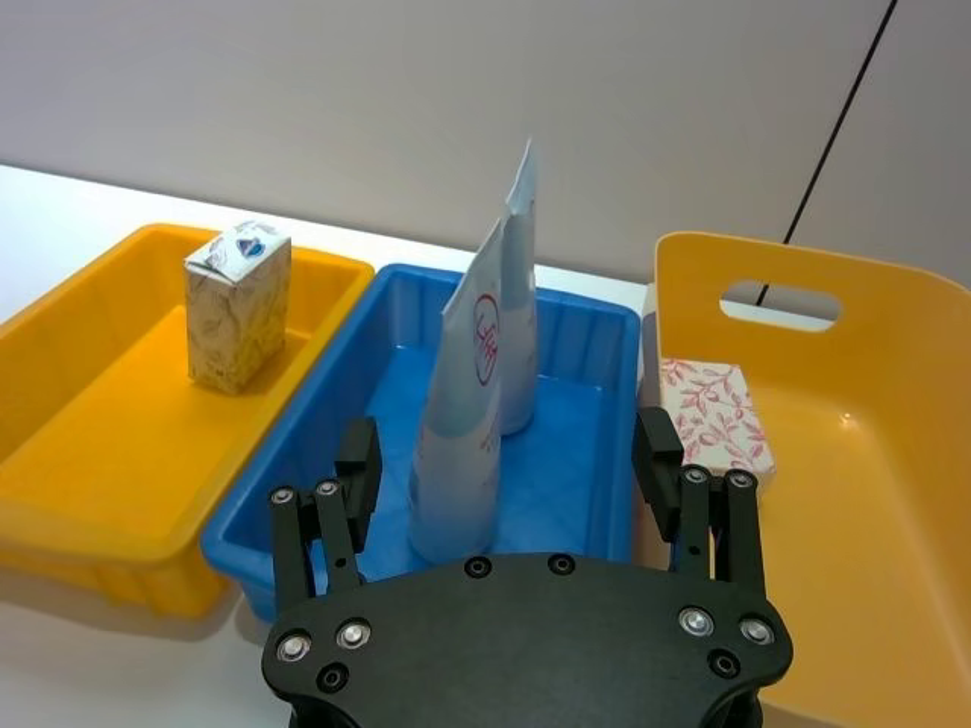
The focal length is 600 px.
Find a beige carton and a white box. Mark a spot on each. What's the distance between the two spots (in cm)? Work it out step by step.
Beige carton: at (235, 304), depth ≈ 34.2 cm
White box: at (713, 417), depth ≈ 38.2 cm
Gap across the image ≈ 29.8 cm
Depth gap = 38.2 - 34.2 = 4.0 cm
Total distance = √(gap across the image² + depth gap²) = √(29.8² + 4.0²) = 30.1 cm
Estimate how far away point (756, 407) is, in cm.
44.5
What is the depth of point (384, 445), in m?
0.383
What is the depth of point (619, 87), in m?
0.470
